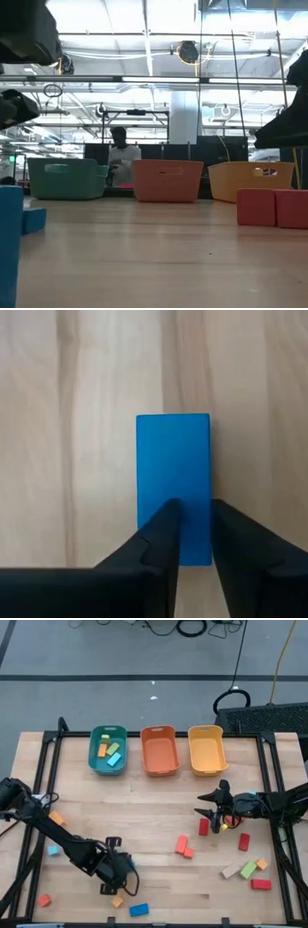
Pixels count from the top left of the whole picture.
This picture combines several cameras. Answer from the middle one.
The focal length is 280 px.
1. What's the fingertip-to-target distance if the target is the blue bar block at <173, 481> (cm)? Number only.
1.6
